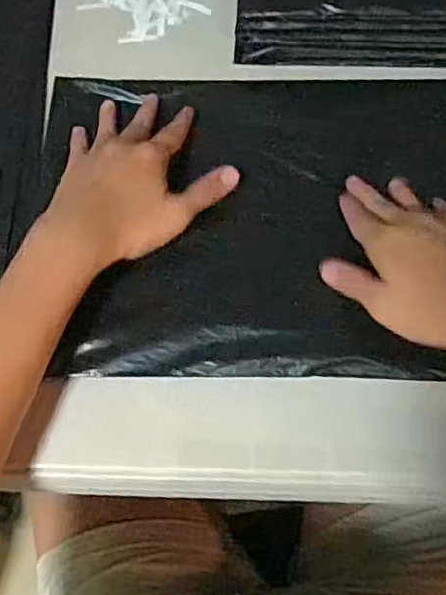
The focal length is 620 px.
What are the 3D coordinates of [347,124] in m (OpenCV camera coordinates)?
(0.106, -0.147, 0.517)

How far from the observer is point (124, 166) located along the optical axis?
0.438m

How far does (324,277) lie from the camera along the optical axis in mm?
434

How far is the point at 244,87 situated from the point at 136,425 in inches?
12.14

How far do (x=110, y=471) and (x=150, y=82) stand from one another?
0.335 metres

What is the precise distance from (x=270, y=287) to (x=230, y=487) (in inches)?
5.46

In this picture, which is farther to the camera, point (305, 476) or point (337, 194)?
point (337, 194)

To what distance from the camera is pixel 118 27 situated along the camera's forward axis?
0.580 m

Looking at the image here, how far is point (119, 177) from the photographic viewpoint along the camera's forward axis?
0.432m

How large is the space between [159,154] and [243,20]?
7.08 inches

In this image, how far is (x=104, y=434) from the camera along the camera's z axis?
0.521m

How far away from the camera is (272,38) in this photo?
0.536 m

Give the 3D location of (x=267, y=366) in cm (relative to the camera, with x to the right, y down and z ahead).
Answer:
(3.0, 4.5, 41.9)

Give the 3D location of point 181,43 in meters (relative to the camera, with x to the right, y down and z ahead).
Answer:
(-0.040, -0.239, 0.569)

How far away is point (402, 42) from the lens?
53.3 cm

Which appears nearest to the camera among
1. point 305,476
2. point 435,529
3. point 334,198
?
point 305,476

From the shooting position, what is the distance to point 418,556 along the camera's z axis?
1.756ft

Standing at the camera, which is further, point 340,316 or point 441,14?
point 441,14

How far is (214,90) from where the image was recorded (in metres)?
0.539

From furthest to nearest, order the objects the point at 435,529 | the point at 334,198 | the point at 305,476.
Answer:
the point at 435,529
the point at 334,198
the point at 305,476

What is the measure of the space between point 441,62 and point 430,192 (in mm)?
153

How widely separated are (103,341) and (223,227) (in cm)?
12.1

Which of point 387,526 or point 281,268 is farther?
point 387,526
